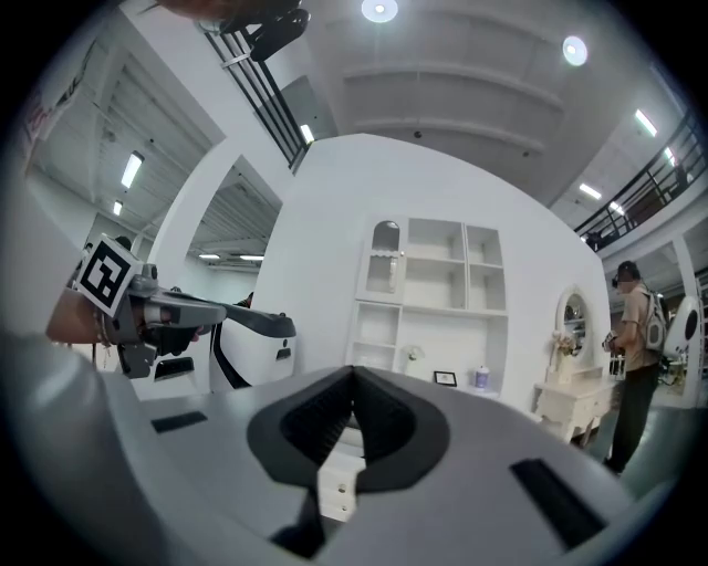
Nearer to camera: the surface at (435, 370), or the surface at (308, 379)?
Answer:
The surface at (308, 379).
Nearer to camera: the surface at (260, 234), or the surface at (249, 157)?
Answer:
The surface at (249, 157).
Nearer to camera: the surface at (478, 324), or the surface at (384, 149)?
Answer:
The surface at (478, 324).
